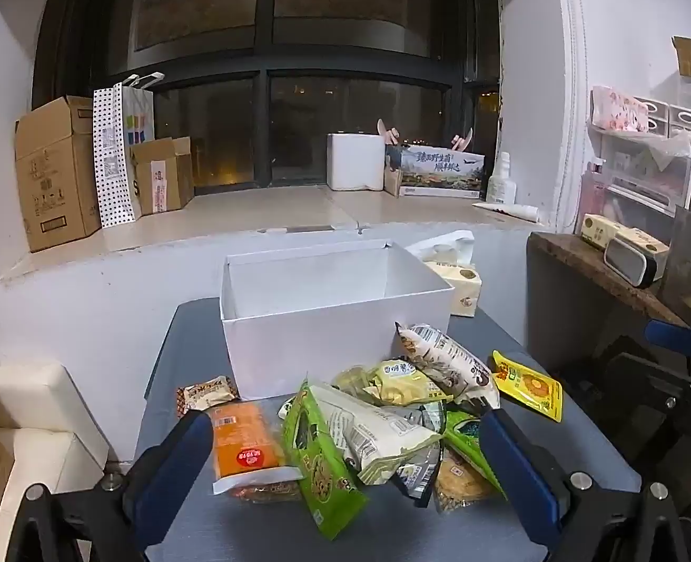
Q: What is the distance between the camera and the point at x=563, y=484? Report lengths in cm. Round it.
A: ~6 cm
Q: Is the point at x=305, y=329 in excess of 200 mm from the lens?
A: Yep
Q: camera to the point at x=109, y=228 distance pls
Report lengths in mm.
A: ~696 mm
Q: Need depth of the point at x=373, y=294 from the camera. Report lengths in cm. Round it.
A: ~60 cm
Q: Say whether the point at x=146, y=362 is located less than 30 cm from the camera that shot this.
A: Nope
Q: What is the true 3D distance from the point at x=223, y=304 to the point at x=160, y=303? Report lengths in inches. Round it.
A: ~13 in
